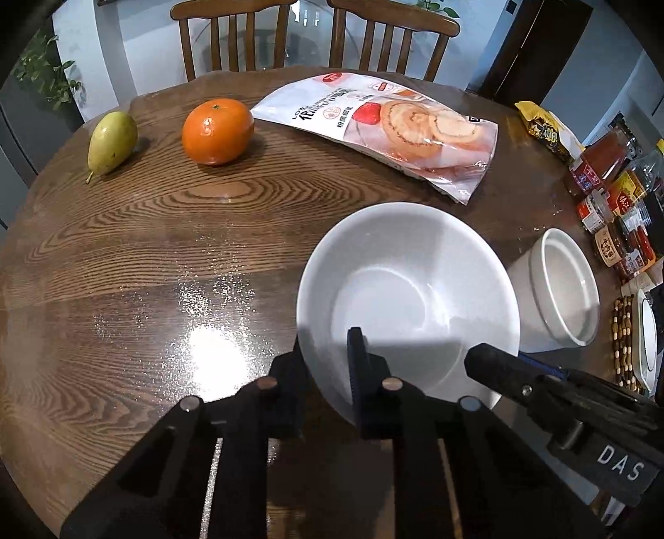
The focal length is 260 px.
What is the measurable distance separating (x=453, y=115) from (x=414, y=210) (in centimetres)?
13.1

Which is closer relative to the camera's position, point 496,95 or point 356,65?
point 356,65

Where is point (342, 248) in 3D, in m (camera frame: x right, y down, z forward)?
(0.004, -0.011, 0.123)

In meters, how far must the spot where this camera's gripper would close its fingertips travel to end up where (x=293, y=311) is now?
0.031

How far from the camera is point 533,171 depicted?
27.3 centimetres

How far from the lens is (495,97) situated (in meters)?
2.220

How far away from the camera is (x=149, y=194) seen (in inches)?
6.64

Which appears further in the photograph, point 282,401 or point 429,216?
point 429,216

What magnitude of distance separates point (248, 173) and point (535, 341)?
0.816 ft

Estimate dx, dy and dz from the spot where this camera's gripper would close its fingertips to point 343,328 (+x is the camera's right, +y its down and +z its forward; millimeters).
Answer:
(6, -3, 10)

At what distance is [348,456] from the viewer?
0.382ft

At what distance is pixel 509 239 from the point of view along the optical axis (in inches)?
7.91

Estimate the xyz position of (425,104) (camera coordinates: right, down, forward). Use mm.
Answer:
(84, -153, 186)

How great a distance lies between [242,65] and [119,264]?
0.954 m

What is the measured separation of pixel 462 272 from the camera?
0.451ft

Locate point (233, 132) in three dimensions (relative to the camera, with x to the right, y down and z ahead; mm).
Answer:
(-75, -104, 160)

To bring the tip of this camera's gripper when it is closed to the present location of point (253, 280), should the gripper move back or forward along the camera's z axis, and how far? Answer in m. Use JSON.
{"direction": "forward", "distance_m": 0.022}

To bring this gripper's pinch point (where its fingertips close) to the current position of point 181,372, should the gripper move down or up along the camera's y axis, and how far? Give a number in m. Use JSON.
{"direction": "down", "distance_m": 0.025}

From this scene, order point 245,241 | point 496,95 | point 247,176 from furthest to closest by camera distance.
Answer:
point 496,95
point 247,176
point 245,241

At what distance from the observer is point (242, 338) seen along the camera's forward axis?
0.137 m

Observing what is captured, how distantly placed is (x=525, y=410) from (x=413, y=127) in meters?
0.240

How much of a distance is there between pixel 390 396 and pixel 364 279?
86 millimetres

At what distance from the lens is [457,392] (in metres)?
0.112

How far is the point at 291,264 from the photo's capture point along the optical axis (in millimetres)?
160

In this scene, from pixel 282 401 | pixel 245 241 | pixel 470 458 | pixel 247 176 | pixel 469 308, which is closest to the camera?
pixel 470 458

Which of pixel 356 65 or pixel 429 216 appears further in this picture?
pixel 356 65

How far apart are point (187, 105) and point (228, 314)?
0.273 metres
